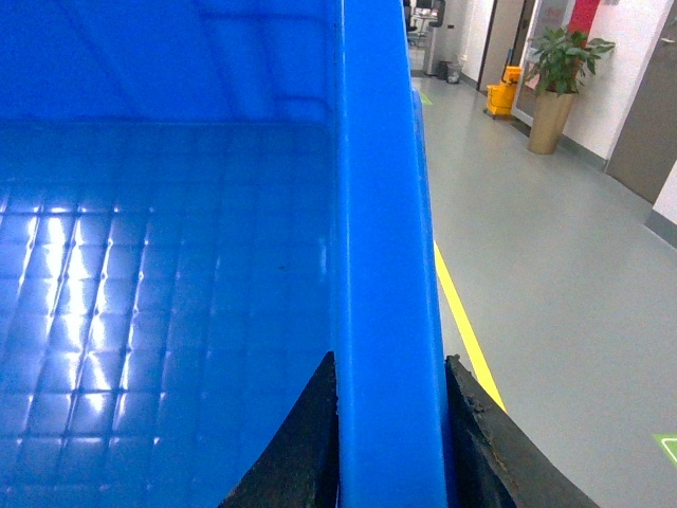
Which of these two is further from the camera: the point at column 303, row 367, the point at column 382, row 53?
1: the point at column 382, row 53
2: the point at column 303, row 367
2: the point at column 303, row 367
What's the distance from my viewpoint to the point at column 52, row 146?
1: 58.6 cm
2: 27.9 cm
2: 27.9 cm
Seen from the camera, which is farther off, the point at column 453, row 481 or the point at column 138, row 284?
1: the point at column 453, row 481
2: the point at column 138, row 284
2: the point at column 138, row 284
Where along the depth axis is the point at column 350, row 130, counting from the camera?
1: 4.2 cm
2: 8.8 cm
2: 8.8 cm
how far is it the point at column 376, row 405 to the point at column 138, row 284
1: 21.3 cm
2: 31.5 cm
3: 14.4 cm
1: 21.3 cm
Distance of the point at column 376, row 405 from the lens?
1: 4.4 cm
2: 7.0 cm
2: 7.0 cm
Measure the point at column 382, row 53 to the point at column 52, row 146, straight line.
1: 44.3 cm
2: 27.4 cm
2: 27.4 cm
